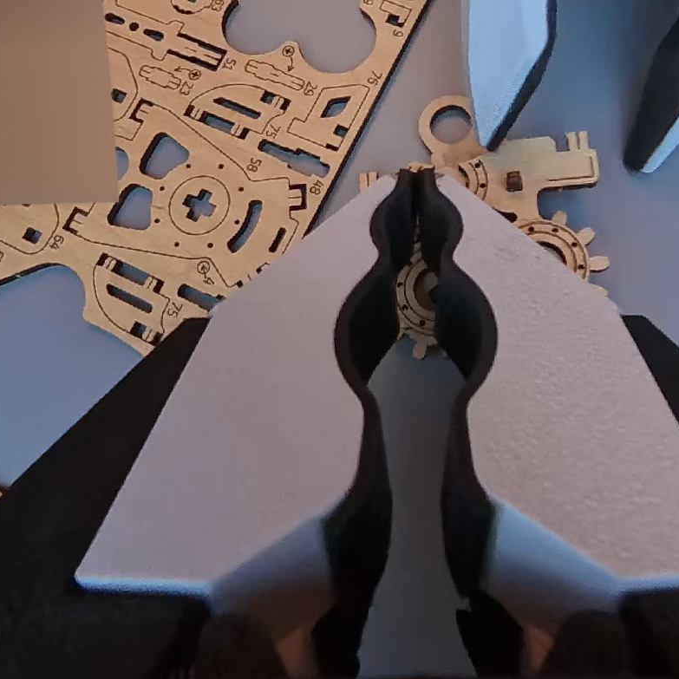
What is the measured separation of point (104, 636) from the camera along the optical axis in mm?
67

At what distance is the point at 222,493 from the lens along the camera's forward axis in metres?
0.077

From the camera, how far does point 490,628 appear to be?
0.148 metres

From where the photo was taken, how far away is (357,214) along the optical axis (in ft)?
0.386

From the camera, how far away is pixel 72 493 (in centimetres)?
7.9

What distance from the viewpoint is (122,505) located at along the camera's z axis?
0.254ft

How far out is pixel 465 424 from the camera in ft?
0.265

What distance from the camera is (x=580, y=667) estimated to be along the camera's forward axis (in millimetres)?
59

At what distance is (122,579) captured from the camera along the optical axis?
0.071 metres
